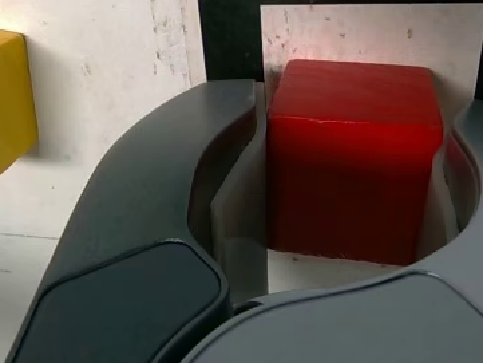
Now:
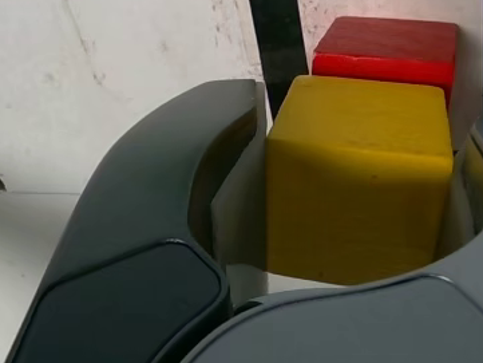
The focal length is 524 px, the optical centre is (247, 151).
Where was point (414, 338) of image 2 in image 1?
on the gripper
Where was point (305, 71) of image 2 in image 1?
hidden
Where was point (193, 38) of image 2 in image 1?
[125, 63]
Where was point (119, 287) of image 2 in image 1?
on the gripper
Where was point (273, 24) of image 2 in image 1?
[228, 58]
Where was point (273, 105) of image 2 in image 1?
hidden
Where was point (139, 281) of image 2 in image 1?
on the gripper
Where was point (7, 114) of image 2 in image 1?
out of view
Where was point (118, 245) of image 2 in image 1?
on the gripper
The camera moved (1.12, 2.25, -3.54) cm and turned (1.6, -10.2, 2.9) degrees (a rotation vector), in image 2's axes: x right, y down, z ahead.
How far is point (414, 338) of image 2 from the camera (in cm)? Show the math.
In image 1: it moves with the camera, so can't triangulate
Estimated depth ≈ 5.9 cm
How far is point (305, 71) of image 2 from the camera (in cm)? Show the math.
In image 1: hidden, so can't triangulate
Estimated depth ≈ 19.5 cm
